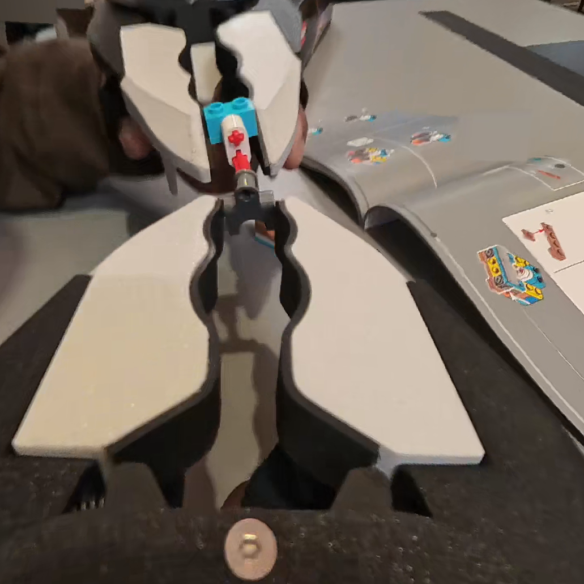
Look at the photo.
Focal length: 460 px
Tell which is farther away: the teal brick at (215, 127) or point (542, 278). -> Point (542, 278)
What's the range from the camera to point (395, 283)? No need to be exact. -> ~10 cm
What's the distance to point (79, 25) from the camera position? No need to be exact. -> ~41 cm
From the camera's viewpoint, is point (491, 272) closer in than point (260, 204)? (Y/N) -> N
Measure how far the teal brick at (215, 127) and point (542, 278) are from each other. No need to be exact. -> ~18 cm
